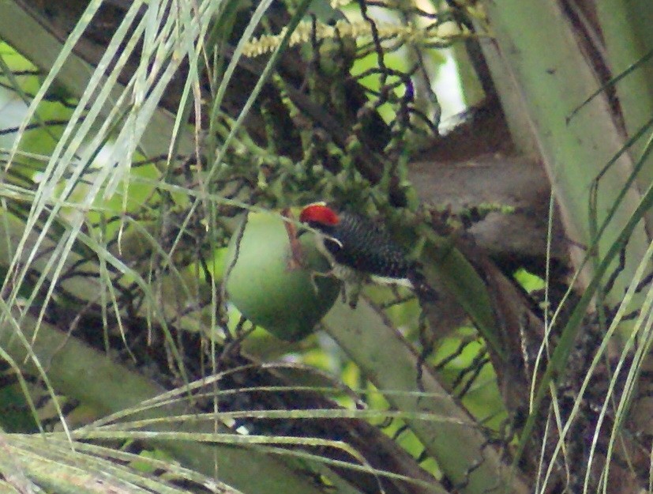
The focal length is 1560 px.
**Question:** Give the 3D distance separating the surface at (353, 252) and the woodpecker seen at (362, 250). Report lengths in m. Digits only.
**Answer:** 0.01

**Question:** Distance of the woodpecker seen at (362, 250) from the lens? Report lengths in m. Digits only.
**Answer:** 1.81

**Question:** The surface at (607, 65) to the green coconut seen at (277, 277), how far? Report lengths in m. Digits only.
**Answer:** 0.45

